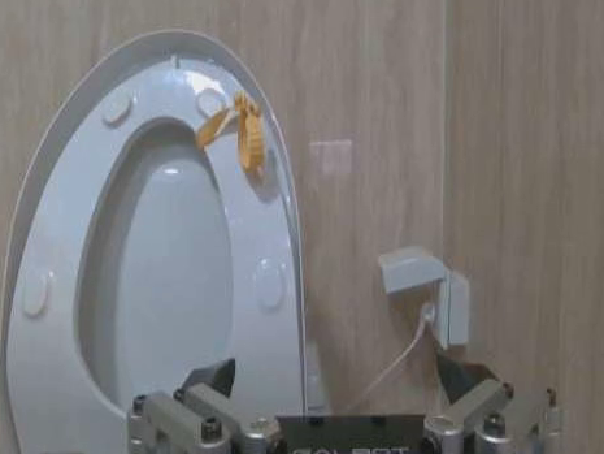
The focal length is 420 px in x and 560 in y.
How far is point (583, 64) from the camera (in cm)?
44.9
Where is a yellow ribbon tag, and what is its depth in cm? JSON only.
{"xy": [250, 137], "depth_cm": 52.8}
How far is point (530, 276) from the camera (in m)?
0.555
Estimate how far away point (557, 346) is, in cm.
49.4
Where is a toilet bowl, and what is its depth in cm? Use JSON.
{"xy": [155, 255], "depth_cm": 60.1}
